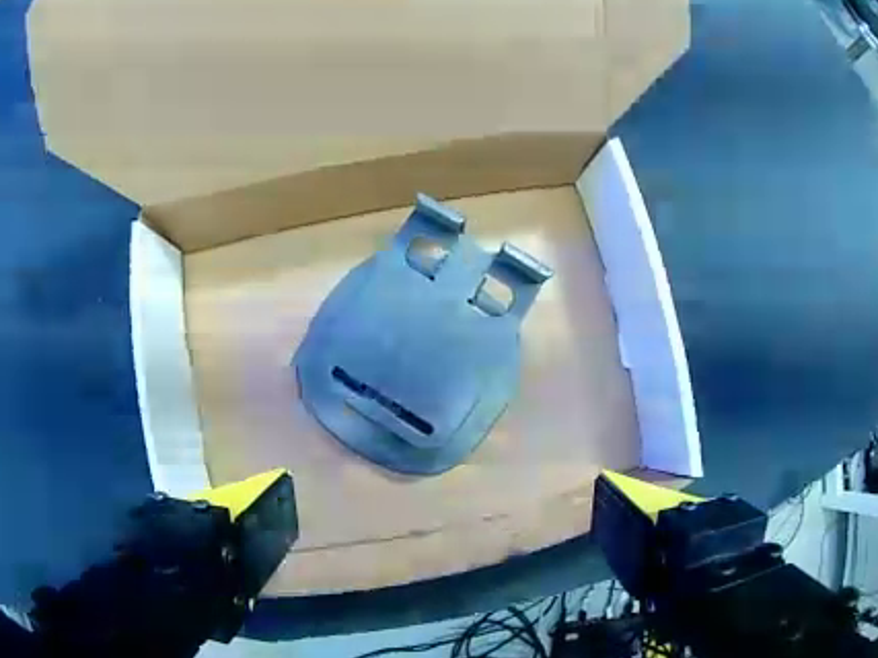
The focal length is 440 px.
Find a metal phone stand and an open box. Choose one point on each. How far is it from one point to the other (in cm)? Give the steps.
Metal phone stand: pixel (401, 371), depth ≈ 15.3 cm
Open box: pixel (648, 323), depth ≈ 15.4 cm
Difference in the image plane ≈ 9.4 cm
Depth difference = 15.4 − 15.3 = 0.1 cm
Total distance = √(difference in the image plane² + depth difference²) = √(9.4² + 0.1²) = 9.4 cm
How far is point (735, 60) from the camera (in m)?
0.229
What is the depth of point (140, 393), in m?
0.127
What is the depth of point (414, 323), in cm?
15.6
